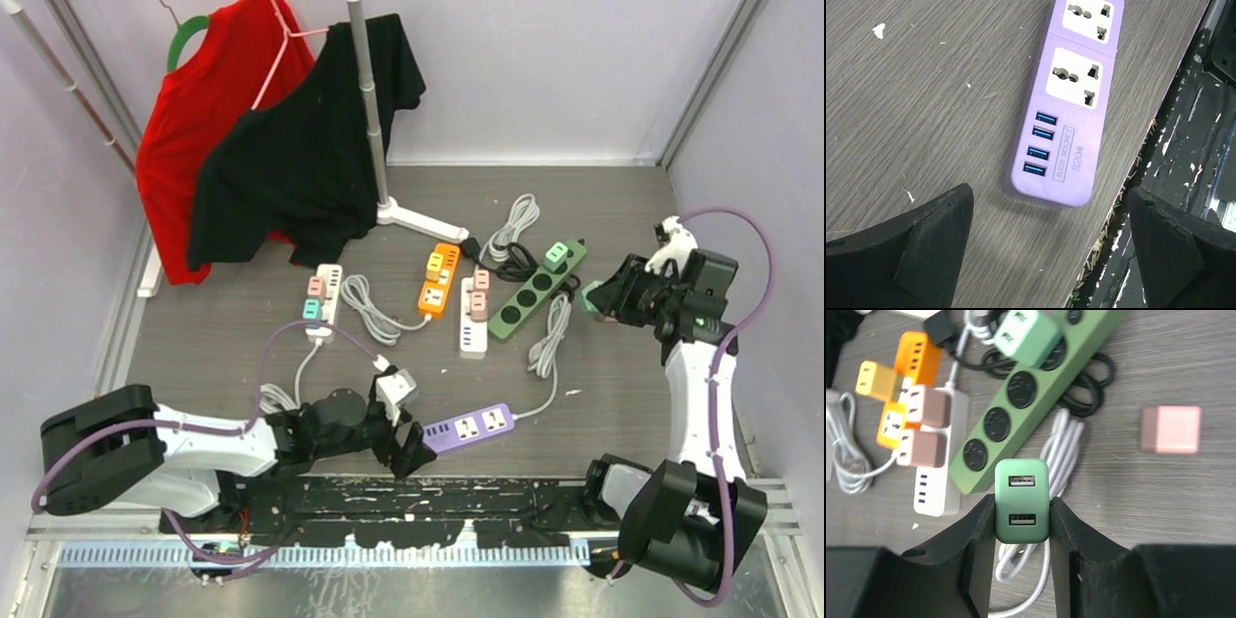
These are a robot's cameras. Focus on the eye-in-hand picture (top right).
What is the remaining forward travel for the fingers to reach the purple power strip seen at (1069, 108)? 52 millimeters
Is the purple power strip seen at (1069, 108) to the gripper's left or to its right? right
